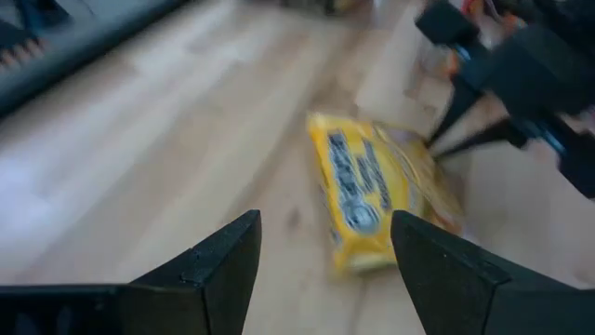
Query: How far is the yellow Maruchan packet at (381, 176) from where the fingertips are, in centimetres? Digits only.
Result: 12.9
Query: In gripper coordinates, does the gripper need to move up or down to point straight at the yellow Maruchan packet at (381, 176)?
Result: down
